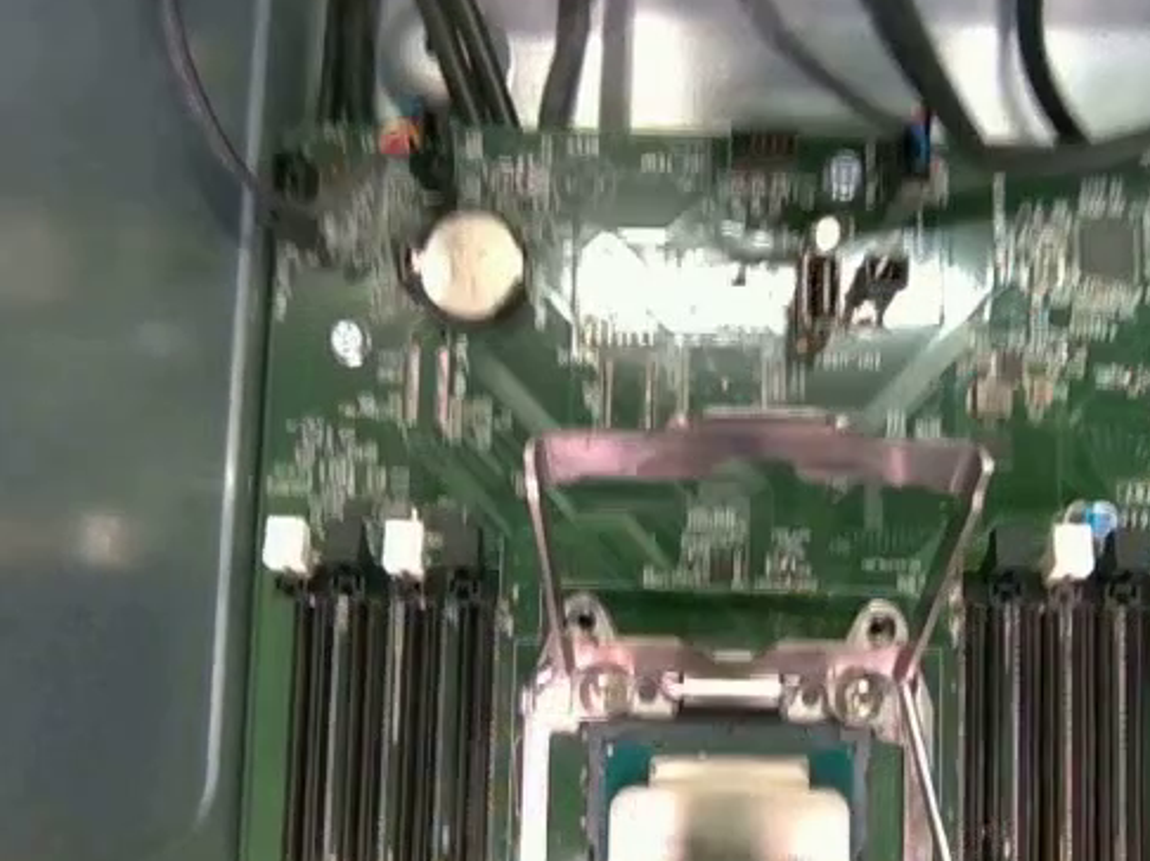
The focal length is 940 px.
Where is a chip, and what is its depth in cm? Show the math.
Pixel: (1108, 251)
Opposite edges: (1077, 250), (1139, 250)
Span in pixels = 1139 - 1077 = 62 px
True span ~ 1.2 cm
Depth = focal length * true span / span in pixels = 940 * 1.2 / 62 = 18.2 cm
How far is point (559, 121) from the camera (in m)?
0.198
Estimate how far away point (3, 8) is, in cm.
11.2
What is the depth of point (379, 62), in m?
0.202
